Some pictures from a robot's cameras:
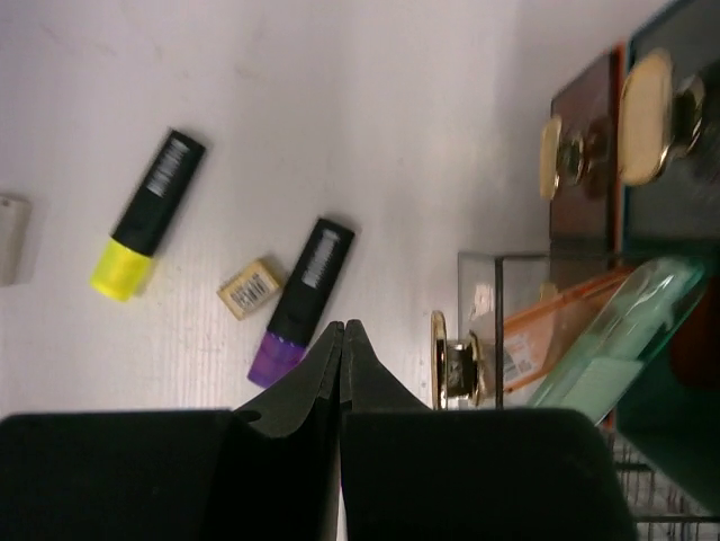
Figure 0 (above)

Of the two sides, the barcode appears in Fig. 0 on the left.
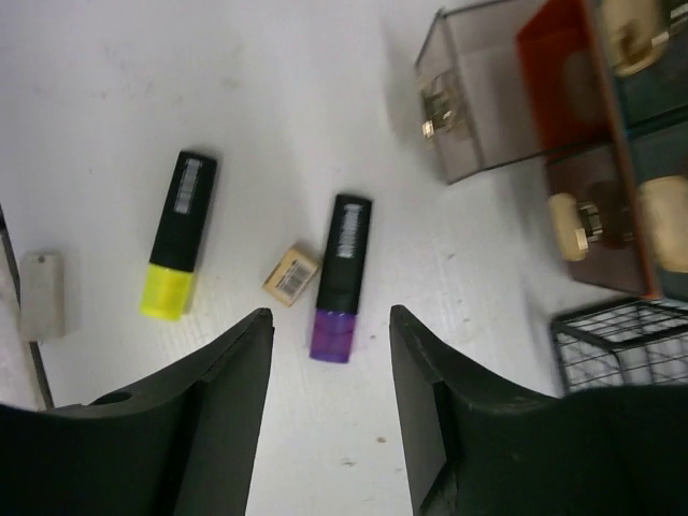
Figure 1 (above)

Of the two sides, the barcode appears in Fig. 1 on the left.
